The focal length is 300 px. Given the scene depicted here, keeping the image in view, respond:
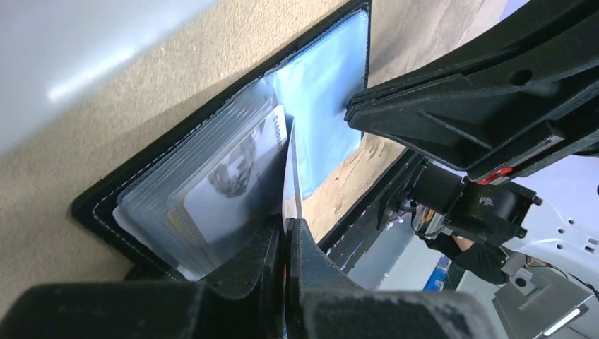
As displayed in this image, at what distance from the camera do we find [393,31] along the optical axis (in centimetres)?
20.2

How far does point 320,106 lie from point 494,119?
0.319 feet

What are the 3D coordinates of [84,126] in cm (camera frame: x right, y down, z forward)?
(-5.9, -1.2, 8.1)

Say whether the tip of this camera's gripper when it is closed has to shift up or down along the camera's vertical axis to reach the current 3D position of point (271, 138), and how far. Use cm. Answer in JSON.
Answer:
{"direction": "up", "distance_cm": 3.8}

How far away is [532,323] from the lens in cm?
66.9

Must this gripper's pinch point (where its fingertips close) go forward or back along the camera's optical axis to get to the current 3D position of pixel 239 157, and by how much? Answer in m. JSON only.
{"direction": "back", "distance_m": 0.040}

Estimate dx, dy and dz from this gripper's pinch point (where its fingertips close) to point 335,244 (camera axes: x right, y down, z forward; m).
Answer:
(0.042, 0.054, 0.180)

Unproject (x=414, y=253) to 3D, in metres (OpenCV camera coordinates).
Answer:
(1.115, 0.823, 3.047)

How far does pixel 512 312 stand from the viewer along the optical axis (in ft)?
2.566

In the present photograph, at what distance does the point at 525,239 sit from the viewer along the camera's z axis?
14.19 inches

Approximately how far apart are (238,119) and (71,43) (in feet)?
0.165

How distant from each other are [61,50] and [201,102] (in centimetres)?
4.3

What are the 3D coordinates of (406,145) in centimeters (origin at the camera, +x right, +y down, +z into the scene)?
(6.1, -1.6, 18.1)

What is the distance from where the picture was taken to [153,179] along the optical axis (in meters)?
0.094

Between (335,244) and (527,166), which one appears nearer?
(527,166)

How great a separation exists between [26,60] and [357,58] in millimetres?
136

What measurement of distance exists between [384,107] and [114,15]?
0.125 meters

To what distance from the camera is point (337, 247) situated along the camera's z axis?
13.26 inches

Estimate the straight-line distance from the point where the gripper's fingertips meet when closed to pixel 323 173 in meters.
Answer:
0.058

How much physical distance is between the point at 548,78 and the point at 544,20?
3.0 centimetres

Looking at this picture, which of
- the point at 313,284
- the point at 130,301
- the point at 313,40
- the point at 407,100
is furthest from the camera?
the point at 407,100

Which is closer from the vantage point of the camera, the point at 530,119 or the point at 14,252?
the point at 14,252

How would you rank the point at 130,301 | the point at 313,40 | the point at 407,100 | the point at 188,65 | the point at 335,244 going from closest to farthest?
the point at 130,301
the point at 188,65
the point at 313,40
the point at 407,100
the point at 335,244

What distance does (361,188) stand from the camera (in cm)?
31.5

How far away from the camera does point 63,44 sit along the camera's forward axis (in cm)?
6.9

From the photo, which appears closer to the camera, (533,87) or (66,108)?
(66,108)

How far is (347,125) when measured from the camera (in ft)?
0.624
